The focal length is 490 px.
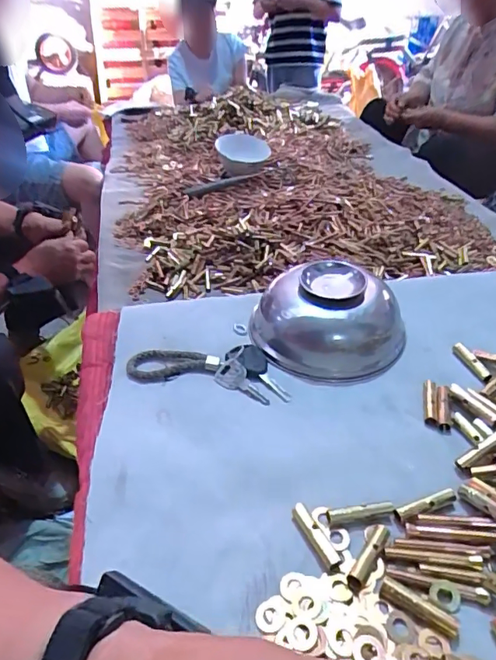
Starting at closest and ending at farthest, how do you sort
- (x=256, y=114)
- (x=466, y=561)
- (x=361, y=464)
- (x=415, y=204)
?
1. (x=466, y=561)
2. (x=361, y=464)
3. (x=415, y=204)
4. (x=256, y=114)

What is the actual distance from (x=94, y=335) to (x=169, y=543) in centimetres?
22.3

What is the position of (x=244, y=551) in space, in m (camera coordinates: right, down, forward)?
(-0.002, 0.136, 0.300)

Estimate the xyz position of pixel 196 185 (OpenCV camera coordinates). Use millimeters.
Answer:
(-129, -362, 1224)

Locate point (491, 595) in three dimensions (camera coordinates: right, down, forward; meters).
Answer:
(0.137, 0.149, 0.276)

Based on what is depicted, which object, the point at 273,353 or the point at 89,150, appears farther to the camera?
the point at 89,150

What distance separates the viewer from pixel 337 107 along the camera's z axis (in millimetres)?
1920

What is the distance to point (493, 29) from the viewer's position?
1.738 meters

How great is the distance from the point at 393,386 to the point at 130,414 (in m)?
0.216

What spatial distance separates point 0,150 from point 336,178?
2.316ft

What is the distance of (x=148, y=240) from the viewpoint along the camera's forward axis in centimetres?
103.2

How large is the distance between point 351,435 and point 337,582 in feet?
0.359

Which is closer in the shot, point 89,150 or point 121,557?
point 121,557

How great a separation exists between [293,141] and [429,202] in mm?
516

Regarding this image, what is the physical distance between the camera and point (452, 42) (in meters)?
1.971

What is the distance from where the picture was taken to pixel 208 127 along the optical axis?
149.4 cm

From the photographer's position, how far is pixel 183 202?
1.088 meters

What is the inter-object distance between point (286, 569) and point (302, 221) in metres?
0.790

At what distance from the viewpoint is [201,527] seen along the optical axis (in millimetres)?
310

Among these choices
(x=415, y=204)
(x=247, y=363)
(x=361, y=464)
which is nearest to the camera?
(x=361, y=464)

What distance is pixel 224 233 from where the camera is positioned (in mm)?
942

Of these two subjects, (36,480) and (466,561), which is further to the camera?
(36,480)

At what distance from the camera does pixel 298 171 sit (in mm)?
1337
